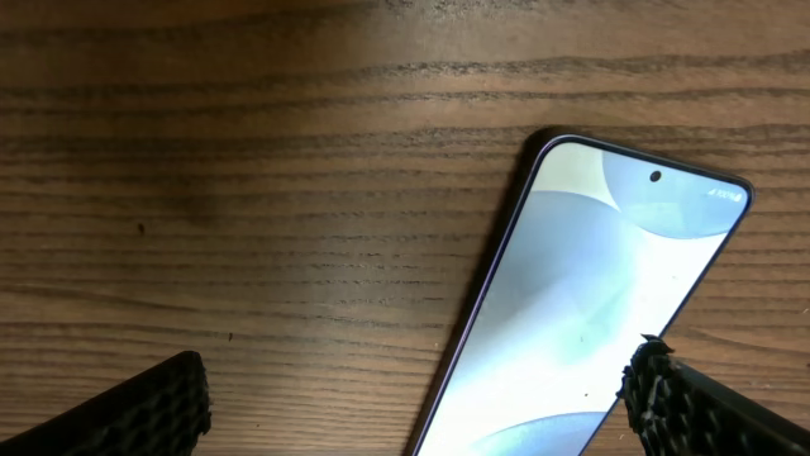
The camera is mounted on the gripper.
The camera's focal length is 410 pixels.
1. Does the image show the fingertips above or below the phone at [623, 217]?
The fingertips appear below the phone at [623, 217] in the image.
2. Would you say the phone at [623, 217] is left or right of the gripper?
Right for the phone at [623, 217].
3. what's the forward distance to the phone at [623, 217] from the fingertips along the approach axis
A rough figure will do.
Approximately 4 centimeters.
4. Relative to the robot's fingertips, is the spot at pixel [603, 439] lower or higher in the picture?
In the picture, the spot at pixel [603, 439] appears lower than the robot's fingertips.
